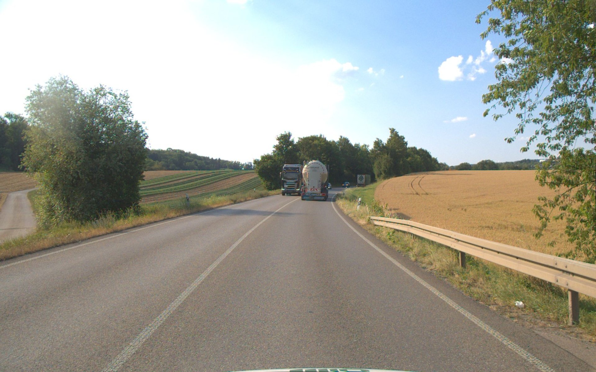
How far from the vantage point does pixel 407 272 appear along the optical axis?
9.23 m

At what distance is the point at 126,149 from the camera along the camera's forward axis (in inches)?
1160

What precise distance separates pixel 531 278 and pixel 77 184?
28182mm

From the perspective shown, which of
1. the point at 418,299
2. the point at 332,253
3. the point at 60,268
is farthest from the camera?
the point at 332,253

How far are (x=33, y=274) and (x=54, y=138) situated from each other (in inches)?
832

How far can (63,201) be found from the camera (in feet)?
94.6

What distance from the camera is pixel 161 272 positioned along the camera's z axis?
875 cm

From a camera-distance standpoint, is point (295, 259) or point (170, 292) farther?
point (295, 259)

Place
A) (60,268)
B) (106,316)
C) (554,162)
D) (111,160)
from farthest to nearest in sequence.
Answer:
(111,160) → (554,162) → (60,268) → (106,316)

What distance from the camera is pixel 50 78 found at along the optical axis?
104 feet

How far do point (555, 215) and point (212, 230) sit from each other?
10367 millimetres

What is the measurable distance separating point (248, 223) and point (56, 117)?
1585 centimetres

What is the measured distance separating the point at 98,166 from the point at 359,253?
2219cm

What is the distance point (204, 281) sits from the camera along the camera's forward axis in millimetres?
7801

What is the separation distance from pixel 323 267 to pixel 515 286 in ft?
11.4

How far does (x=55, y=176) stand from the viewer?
28.7m

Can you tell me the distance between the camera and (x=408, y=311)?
6249 mm

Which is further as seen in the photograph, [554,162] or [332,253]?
[554,162]

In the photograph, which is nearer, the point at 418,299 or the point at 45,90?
the point at 418,299

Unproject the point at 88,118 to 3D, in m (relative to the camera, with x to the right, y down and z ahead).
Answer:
(-12.66, -3.61, 29.65)

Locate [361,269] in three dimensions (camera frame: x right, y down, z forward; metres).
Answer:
(1.11, 1.56, 9.45)

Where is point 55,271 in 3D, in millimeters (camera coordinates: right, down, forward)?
(-4331, 1473, 8756)

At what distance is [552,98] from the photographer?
1128 cm
